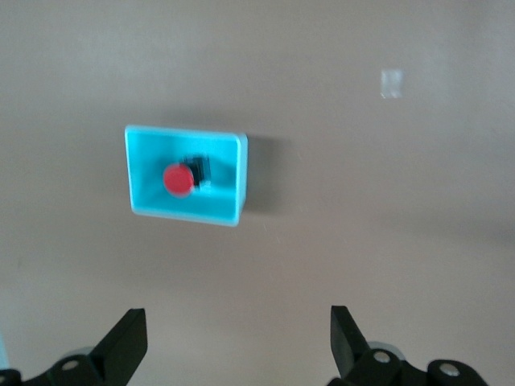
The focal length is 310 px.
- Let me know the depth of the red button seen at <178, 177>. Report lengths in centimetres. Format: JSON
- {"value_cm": 36.9}
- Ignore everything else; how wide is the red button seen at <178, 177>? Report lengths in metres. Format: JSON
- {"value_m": 0.037}
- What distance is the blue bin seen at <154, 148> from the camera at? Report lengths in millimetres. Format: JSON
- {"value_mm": 420}
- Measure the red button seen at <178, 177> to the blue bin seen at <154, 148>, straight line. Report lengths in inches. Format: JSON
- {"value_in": 3.2}
